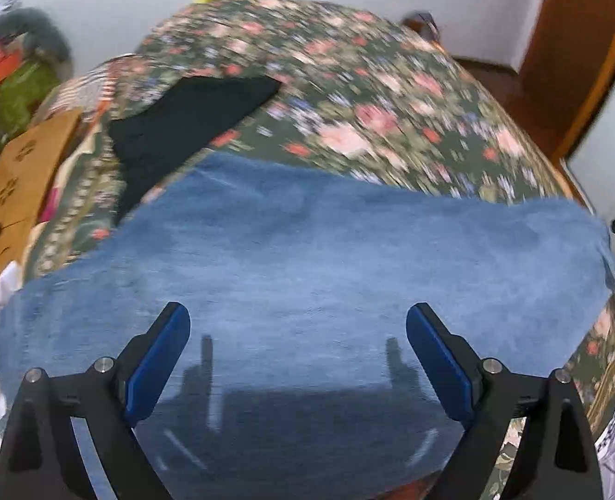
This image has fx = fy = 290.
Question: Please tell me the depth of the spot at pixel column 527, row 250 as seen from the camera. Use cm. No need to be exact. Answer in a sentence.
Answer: The spot at pixel column 527, row 250 lies at roughly 21 centimeters from the camera.

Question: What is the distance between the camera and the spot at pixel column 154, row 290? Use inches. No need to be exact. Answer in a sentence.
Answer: The spot at pixel column 154, row 290 has a depth from the camera of 6 inches.

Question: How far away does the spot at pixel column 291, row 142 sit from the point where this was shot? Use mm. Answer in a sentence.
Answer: The camera sees the spot at pixel column 291, row 142 at a depth of 261 millimeters.

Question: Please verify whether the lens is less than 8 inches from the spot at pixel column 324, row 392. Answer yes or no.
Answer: Yes

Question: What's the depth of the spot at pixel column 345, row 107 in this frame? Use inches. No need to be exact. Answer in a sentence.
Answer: In camera coordinates, the spot at pixel column 345, row 107 has a depth of 13 inches.

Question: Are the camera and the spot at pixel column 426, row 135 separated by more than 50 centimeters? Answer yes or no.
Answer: No

